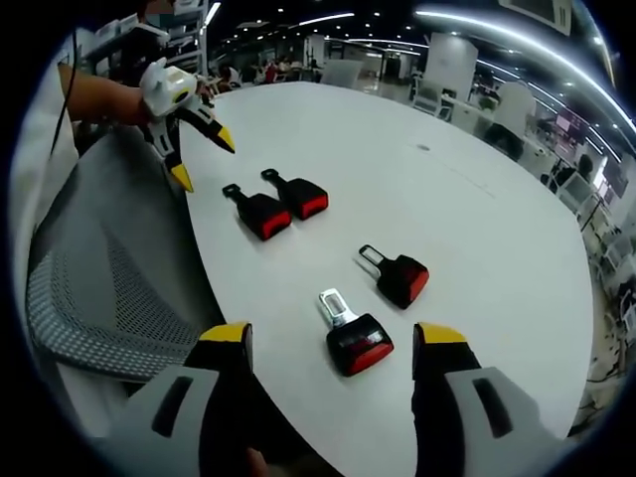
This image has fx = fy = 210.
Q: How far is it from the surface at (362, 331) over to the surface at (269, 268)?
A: 13 centimeters.
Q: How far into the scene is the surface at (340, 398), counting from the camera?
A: 15 centimeters.
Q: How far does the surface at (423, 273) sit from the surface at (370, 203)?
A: 17 centimeters.
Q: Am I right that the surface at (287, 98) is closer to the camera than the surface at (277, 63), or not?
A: Yes.
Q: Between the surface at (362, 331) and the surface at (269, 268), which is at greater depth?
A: The surface at (269, 268).
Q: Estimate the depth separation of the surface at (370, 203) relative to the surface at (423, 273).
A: 13 centimeters.
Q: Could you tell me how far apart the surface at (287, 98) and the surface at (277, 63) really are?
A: 353 centimeters.
